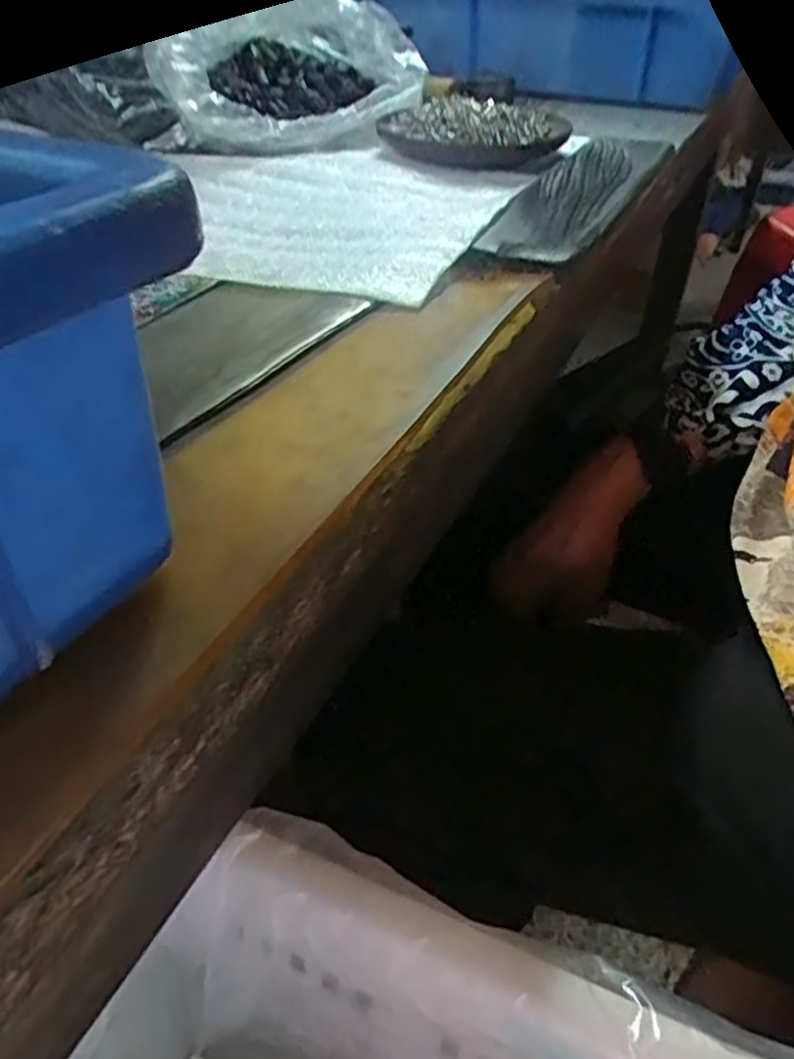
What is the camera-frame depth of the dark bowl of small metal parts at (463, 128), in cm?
42.4
